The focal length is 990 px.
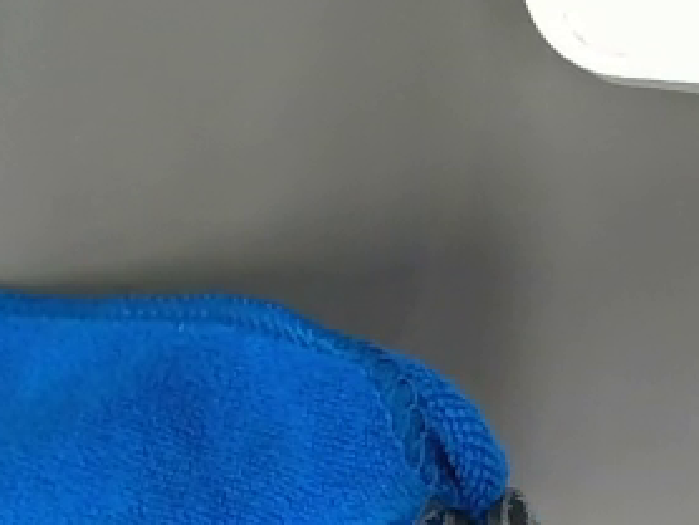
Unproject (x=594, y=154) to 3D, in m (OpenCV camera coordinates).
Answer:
(0.051, -0.022, 0.203)

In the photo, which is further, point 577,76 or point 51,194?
point 51,194

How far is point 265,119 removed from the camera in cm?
21.8

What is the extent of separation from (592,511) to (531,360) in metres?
0.036

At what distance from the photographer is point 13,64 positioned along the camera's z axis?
231 millimetres

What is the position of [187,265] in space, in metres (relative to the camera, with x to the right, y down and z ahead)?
(-0.034, 0.001, 0.224)

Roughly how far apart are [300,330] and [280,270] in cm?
2.2

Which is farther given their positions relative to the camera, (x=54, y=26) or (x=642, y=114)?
(x=54, y=26)

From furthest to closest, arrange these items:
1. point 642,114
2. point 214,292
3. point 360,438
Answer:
point 214,292, point 642,114, point 360,438

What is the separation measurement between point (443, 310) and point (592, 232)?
35 millimetres

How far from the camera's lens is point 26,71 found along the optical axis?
0.230m

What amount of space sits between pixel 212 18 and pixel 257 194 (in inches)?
1.48

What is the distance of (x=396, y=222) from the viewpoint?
0.213 m

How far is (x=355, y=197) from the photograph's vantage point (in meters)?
0.215

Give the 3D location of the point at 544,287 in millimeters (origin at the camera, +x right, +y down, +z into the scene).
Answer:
(41, 5, 206)

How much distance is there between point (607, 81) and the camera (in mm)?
199

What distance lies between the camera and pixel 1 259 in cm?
23.3

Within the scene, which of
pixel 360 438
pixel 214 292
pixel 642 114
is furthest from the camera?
pixel 214 292

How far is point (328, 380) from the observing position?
189 mm

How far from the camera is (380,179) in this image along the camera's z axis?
21.3cm

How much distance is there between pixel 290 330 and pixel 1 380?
70 mm

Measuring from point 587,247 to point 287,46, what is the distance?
75 millimetres

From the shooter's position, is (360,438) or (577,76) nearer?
(360,438)
